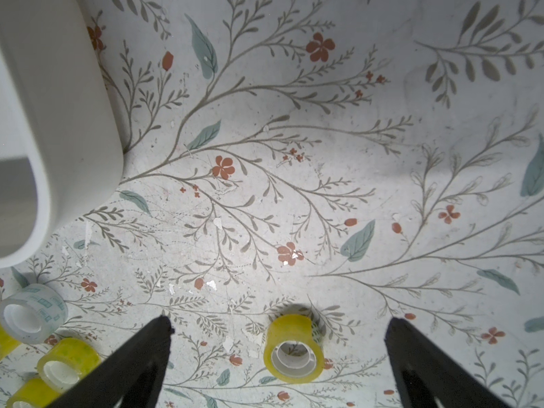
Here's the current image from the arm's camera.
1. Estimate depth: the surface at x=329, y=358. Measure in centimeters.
20.0
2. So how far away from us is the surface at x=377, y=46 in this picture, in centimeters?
12.5
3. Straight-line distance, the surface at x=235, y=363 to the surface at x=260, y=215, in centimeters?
14.2
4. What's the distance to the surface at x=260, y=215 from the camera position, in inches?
6.6
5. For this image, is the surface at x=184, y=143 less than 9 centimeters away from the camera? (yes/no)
no
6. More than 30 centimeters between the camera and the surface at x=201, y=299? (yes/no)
no
